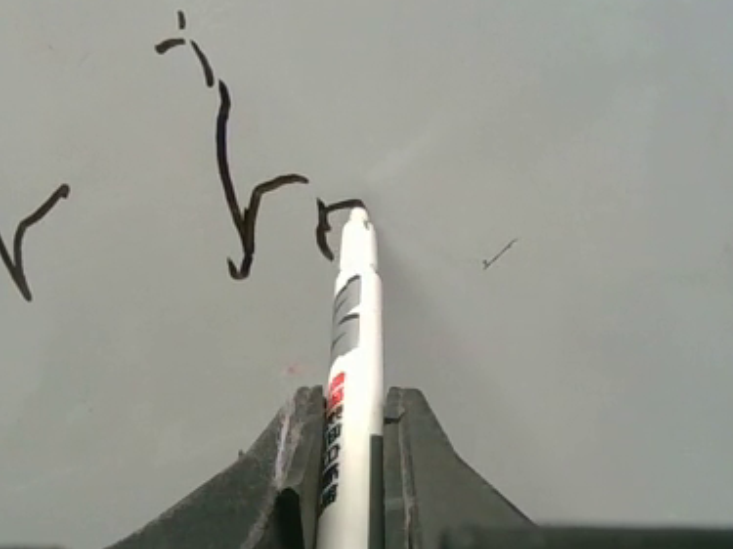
measured depth of the surface at [94, 499] (cm)	26.5
spatial distance the surface at [374, 104] to the surface at [554, 190] (cm)	4.5
dist the surface at [94, 499] to the surface at [509, 366] (cm)	13.8
dist the surface at [696, 424] to the surface at [704, 473] (cm)	1.7
